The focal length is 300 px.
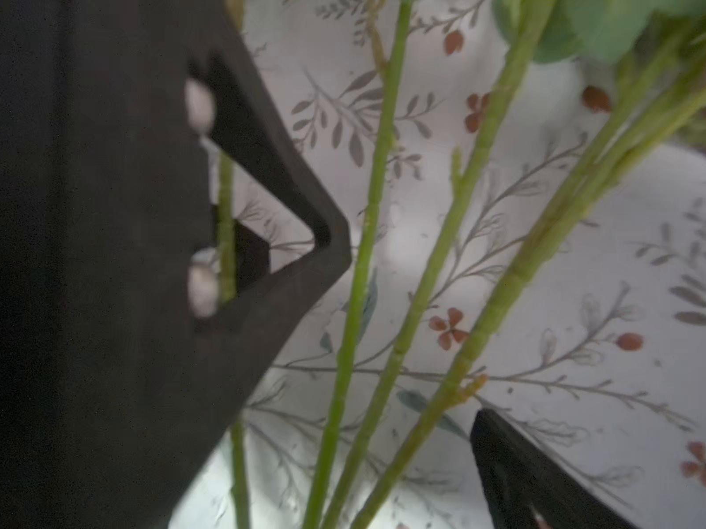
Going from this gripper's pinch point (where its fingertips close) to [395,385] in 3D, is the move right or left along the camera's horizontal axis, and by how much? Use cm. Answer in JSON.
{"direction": "right", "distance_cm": 2.2}

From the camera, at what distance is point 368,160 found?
12.2cm

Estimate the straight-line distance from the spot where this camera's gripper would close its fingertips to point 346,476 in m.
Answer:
0.029

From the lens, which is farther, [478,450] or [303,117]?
[303,117]

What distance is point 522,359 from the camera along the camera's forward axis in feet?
0.362

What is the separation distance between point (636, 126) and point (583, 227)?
1.52 inches

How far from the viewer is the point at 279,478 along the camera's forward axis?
113mm

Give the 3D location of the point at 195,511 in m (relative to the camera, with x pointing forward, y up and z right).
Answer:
(0.113, -0.090, -0.062)

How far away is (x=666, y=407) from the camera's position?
10.6 cm

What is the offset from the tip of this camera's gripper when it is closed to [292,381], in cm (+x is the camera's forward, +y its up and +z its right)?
(2.0, 0.6, -1.7)

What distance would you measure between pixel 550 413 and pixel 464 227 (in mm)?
67

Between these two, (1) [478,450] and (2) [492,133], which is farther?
(2) [492,133]

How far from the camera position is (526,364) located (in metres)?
0.110

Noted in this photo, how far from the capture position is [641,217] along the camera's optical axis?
11.2 centimetres

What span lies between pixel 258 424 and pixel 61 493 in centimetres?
10.4

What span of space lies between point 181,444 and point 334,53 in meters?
0.144

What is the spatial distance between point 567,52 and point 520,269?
0.231 ft

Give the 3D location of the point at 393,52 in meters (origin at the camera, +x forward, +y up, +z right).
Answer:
(0.126, 0.084, 0.017)

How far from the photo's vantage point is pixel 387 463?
0.110m

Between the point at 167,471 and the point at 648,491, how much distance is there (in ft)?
0.473

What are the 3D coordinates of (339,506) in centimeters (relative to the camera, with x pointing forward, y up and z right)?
(11.0, -8.3, -0.5)

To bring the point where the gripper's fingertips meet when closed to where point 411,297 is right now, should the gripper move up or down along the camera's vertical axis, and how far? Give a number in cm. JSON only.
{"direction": "up", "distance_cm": 3.7}

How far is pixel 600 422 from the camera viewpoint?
107 millimetres

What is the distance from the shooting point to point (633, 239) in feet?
0.366
